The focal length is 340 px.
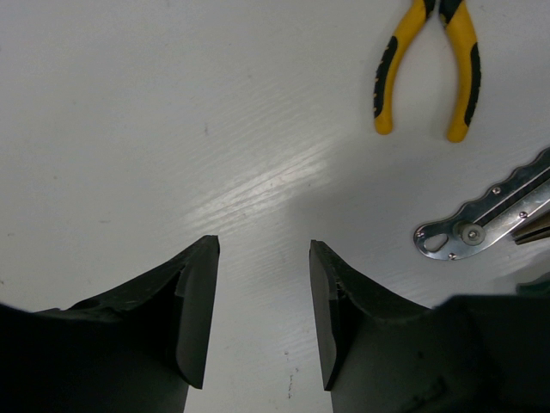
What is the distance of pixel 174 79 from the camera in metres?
0.251

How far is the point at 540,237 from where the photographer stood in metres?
0.215

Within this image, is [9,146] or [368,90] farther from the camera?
[9,146]

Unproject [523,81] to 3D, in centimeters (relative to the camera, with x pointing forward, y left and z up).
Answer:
(21.0, -15.6, 8.1)

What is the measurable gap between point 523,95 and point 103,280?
339mm

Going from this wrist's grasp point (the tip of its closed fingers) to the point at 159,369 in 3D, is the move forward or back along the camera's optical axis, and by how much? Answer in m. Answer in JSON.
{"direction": "back", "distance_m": 0.073}

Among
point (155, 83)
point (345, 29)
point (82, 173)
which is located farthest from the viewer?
point (82, 173)

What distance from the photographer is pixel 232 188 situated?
0.254 metres

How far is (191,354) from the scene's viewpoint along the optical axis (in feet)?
0.337

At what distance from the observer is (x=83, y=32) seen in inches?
10.23

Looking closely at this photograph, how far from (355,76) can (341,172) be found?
65 mm

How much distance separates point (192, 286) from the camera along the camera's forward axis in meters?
0.101

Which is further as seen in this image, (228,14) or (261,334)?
(261,334)

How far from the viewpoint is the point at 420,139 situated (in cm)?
22.5

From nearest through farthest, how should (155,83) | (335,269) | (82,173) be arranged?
1. (335,269)
2. (155,83)
3. (82,173)

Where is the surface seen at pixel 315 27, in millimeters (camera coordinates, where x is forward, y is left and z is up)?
(228, -28, 124)

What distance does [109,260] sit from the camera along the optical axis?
0.281 m

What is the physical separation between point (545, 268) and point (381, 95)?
158 mm

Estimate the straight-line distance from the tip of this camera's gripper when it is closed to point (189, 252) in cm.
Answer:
3.9

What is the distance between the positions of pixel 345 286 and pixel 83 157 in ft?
0.861

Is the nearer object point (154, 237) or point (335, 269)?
point (335, 269)

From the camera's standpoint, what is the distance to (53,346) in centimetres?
4.5

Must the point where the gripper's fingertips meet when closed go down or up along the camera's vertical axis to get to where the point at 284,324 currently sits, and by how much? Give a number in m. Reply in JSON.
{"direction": "down", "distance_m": 0.072}

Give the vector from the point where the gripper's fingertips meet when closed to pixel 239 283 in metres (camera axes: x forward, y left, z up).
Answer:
(0.113, 0.022, -0.041)

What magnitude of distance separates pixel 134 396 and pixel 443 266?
0.219 metres

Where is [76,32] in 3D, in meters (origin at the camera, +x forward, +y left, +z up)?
(0.261, 0.156, 0.139)

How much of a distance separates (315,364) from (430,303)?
97 mm
